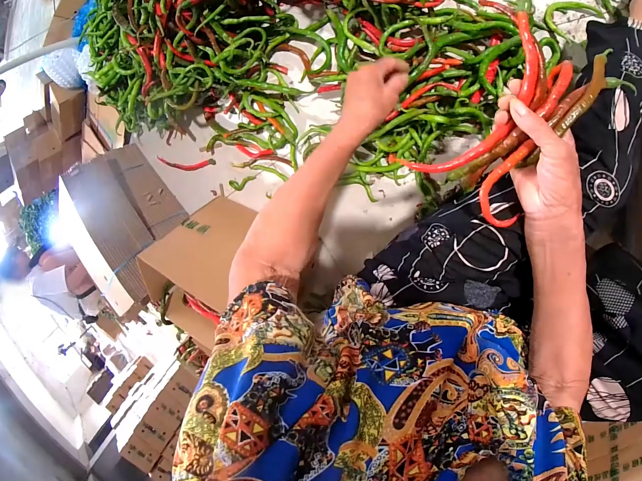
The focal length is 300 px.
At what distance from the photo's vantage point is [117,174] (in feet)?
2.773

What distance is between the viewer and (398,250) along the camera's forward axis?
372 millimetres

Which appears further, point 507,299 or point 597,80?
point 507,299

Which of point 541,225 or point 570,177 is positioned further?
point 541,225

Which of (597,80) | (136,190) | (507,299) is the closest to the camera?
(597,80)

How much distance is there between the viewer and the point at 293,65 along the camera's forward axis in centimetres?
54.9

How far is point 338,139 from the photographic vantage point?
1.091ft

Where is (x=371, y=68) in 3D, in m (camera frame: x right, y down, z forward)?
(0.057, -0.219, 0.332)

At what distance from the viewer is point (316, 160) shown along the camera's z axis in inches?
13.26

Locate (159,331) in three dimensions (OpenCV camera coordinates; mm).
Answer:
(-1157, 626, 1826)

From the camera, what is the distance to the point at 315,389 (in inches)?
7.59

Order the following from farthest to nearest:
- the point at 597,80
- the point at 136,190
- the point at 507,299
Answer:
1. the point at 136,190
2. the point at 507,299
3. the point at 597,80

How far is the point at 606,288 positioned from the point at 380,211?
47.7cm

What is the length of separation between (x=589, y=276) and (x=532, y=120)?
259 millimetres

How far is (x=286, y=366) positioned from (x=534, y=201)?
252mm

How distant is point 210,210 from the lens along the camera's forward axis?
75.5 cm

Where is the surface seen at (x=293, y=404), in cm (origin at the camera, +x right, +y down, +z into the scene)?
(-2.1, 10.9, 18.0)

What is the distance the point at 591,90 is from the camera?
0.168 m

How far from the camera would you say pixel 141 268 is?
635 mm

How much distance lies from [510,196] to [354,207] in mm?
416

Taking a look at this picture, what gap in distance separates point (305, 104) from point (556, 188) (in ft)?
1.721

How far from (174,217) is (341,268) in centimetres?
56.4

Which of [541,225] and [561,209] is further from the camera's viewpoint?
[541,225]
